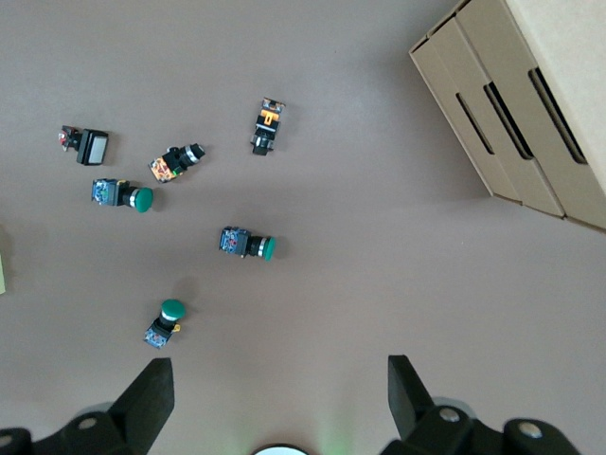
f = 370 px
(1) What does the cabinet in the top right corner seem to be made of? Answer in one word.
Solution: Wood
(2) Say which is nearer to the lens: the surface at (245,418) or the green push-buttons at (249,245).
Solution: green push-buttons at (249,245)
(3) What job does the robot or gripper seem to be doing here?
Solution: It seems to be picking up or sorting small electrical parts scattered on the surface.
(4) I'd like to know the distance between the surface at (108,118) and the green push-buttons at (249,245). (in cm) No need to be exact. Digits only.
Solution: 28
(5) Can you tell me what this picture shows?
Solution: Several small switch-like electrical parts are scattered on a plain grey surface near a pale cabinet, with two black gripper fingers at the bottom edge.
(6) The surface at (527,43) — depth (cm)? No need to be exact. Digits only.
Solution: 27
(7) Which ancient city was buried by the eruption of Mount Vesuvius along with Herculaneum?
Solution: Pompeii was buried by the eruption in AD 79.
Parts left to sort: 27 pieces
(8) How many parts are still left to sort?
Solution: There are 27 pieces left to sort.
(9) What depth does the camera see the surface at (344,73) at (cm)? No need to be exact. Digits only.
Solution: 51
